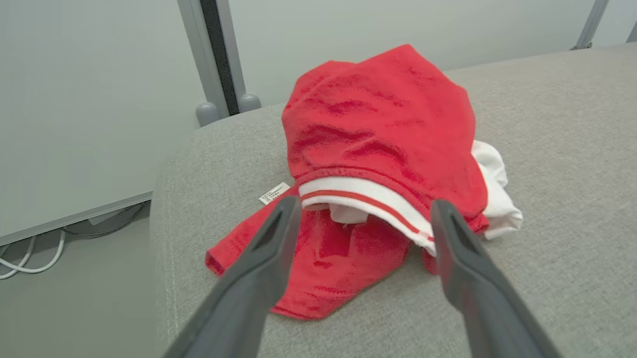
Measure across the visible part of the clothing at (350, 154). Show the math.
Physical size ≈ 14.3 cm
Edge pixels: (311, 70), (401, 264)
Apparent size = √((401 - 311)² + (264 - 70)²) = 214 px
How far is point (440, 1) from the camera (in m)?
0.703
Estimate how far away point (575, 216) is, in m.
0.250
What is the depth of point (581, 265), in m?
0.217
